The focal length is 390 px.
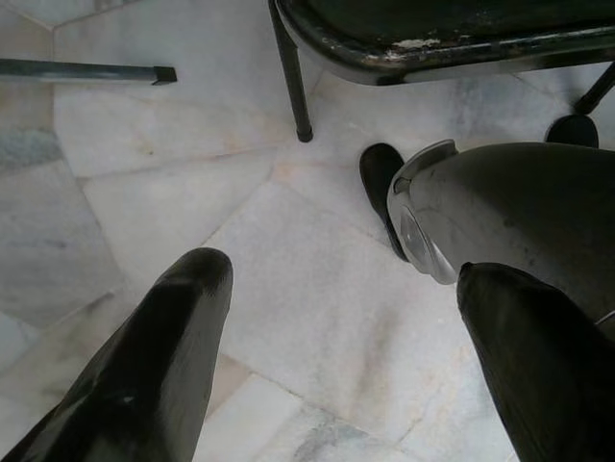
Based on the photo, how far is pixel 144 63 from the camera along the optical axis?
60.7 centimetres

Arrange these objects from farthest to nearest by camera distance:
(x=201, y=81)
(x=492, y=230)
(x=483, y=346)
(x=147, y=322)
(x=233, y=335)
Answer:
(x=233, y=335) > (x=201, y=81) > (x=492, y=230) > (x=483, y=346) > (x=147, y=322)

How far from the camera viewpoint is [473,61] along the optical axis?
0.189m

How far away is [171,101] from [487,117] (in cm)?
48.9

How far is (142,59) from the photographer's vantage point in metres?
0.606

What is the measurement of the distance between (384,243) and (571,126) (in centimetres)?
32.2

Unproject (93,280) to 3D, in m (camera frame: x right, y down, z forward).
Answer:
(-0.384, 0.091, 0.686)

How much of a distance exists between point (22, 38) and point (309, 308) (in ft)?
2.049

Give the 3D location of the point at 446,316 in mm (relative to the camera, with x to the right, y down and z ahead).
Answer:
(222, 144, 643)

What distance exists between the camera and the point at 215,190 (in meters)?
0.638

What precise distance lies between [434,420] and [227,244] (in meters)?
0.472

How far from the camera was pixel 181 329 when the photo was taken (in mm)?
66

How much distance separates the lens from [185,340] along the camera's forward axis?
2.60 inches

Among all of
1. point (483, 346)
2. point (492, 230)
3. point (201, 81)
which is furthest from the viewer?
point (201, 81)

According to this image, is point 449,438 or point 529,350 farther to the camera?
point 449,438

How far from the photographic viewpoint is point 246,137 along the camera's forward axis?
0.618m

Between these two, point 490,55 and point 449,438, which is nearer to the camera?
point 490,55

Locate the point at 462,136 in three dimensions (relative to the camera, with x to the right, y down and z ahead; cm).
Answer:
(23.1, -14.2, 59.7)

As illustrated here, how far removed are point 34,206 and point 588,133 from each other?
89.4 centimetres

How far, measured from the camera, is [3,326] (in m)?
0.717

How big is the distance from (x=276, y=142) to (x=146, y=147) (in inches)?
8.41

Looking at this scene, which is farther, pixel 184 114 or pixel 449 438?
pixel 449 438

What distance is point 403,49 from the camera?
0.188 meters
